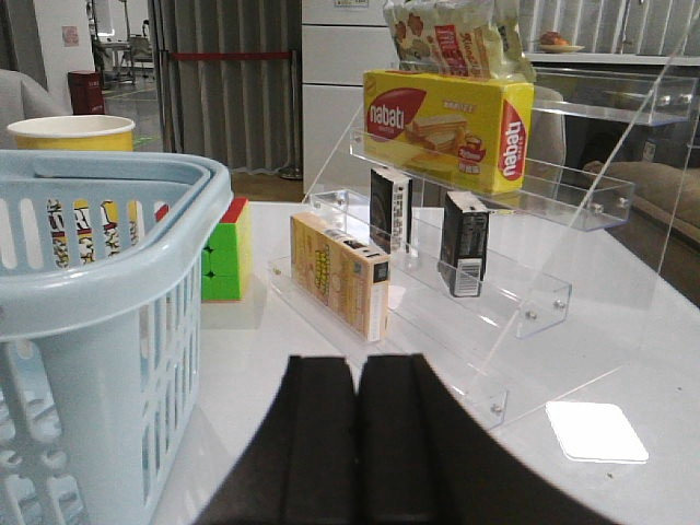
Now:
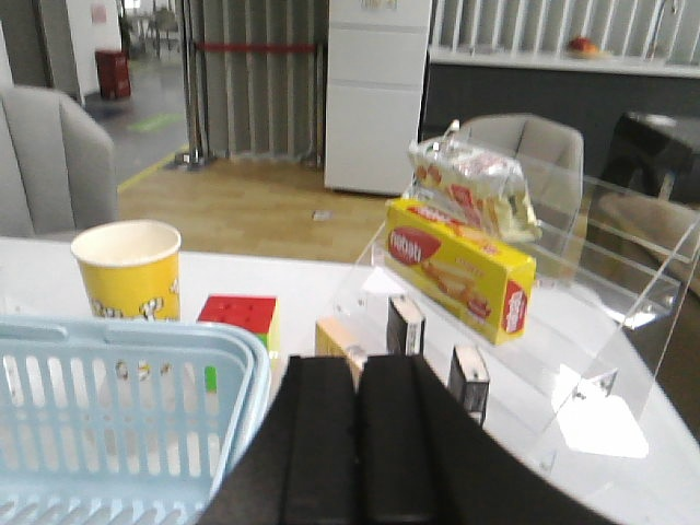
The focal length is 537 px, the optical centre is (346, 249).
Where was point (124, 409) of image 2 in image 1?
[60, 265]
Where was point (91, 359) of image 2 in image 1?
[18, 198]
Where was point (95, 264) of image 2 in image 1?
[29, 134]
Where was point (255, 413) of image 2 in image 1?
[209, 201]
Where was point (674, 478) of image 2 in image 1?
out of view
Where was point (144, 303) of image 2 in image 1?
hidden
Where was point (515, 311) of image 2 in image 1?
[513, 149]
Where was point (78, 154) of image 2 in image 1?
hidden
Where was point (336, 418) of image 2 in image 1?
on the gripper
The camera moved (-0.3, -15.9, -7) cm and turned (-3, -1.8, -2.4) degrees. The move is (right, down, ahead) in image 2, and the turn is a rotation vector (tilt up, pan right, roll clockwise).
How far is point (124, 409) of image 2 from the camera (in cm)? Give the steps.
Match in image 1: (60, 265)
Lens distortion: small
Without the rotation = (60, 265) rotated by (3, 1.8, 2.4) degrees = (81, 225)
Shift in y = 225 - 409 = -184 px
Pixels from centre = 225 - 249 = -24 px
Depth = (focal length · move down - pixels from centre · move ahead) / shift = (537 · (-15.9) - (-24) · (-7)) / (-184) = (-8538.3 - 168) / (-184) = -8706.3 / (-184) = 47.3 cm
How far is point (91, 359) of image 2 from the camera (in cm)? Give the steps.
Match in image 1: (18, 198)
Lens distortion: small
Without the rotation = (18, 198) rotated by (3, 1.8, 2.4) degrees = (42, 157)
Shift in y = 157 - 359 = -202 px
Pixels from centre = 157 - 249 = -92 px
Depth = (focal length · move down - pixels from centre · move ahead) / shift = (537 · (-15.9) - (-92) · (-7)) / (-202) = (-8538.3 - 644) / (-202) = -9182.3 / (-202) = 45.5 cm
